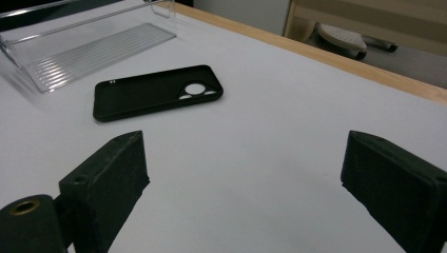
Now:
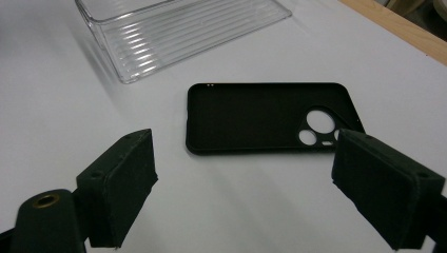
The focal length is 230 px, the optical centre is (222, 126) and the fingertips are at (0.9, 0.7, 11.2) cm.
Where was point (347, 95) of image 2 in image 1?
[211, 71]
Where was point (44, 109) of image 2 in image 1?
out of view
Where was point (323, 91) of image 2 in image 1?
[196, 71]
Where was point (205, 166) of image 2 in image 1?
[108, 127]
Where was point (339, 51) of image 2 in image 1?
[210, 50]
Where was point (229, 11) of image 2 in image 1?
[128, 40]
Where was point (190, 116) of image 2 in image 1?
[96, 100]
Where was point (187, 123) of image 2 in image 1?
[94, 105]
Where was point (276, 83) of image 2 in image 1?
[161, 72]
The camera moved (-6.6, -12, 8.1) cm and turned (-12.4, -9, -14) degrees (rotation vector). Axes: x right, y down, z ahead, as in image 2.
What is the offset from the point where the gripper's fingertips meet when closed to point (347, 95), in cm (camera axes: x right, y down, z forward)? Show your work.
Match in image 1: (211, 71)
Lens distortion: small
With the camera's turn undone = (211, 71) rotated by (12.4, 9, 14) degrees = (269, 18)
Disparity in x = 269 - 347 = -78 px
Pixels from centre = 269 - 222 = 47 px
Depth = (focal length * move right - pixels from centre * move ahead) / disparity = (230 * (-6.6) - 47 * 8.1) / (-78) = (-1518 - 380.7) / (-78) = -1898.7 / (-78) = 24.3 cm
Right of the camera = (x - centre x) * depth / focal length = (347 - 222) * 24.3 / 230 = 13.2 cm
Down from the camera = (y - centre y) * depth / focal length = (95 - 126) * 24.3 / 230 = -3.3 cm
From the fingertips = (right, down, depth) - fingertips = (13.2, -3.3, 24.3) - (0.9, 0.7, 11.2) = (12.3, -4.0, 13.1) cm
Is that point where the fingertips would close? no
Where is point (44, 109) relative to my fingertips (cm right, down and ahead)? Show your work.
Match in image 1: out of view, so can't triangulate
Estimated depth: about 21.7 cm
Right of the camera: about -17.0 cm
Down from the camera: about -1.6 cm
From the fingertips = (right, down, depth) - fingertips = (-17.0, -1.6, 21.7) - (0.9, 0.7, 11.2) = (-17.9, -2.3, 10.5) cm
Is that point where the fingertips would close? no
